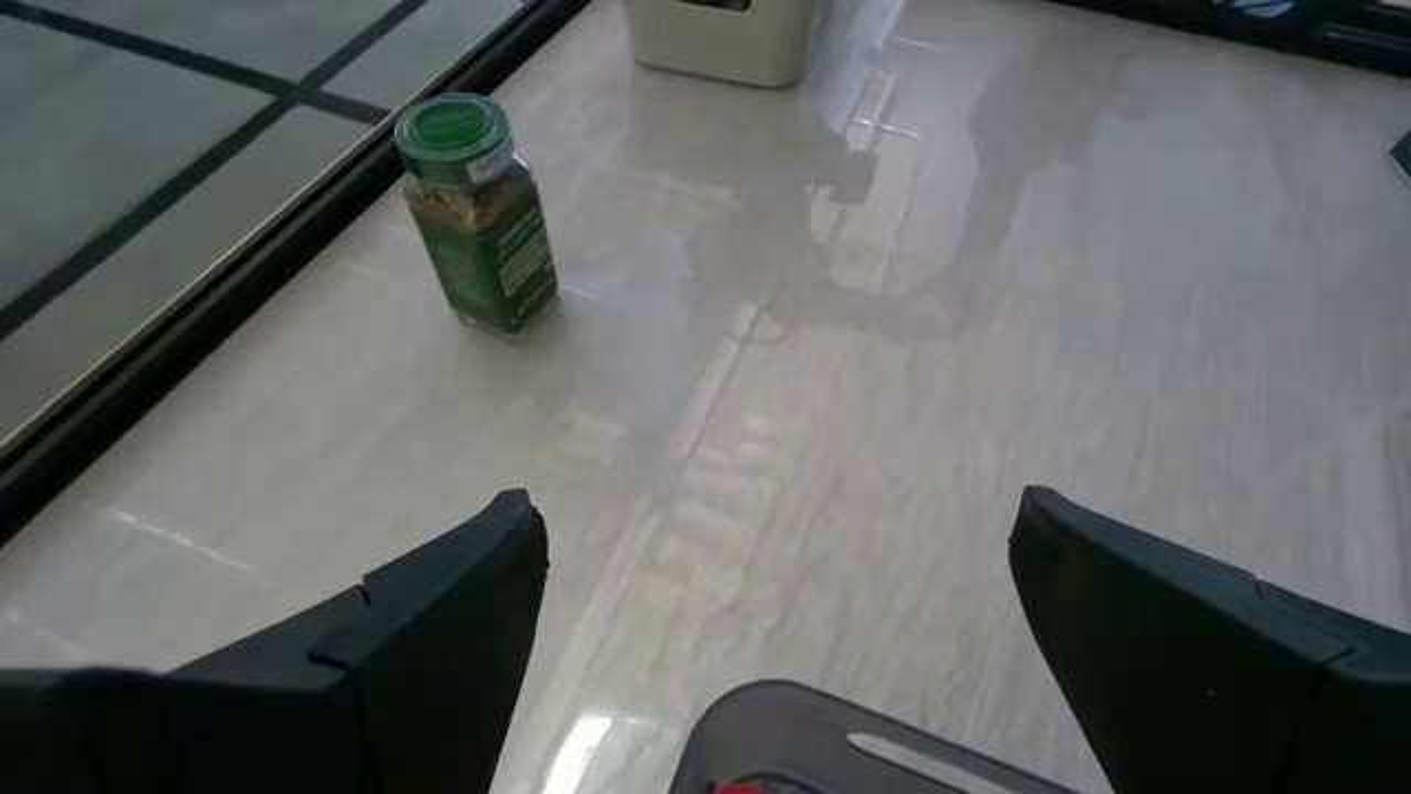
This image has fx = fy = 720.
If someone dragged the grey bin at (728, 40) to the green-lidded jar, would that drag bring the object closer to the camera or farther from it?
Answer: Closer
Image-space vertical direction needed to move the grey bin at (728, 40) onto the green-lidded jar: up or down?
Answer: Down
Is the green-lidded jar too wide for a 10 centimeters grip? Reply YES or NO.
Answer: NO
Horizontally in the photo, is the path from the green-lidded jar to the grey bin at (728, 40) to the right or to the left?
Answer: Right
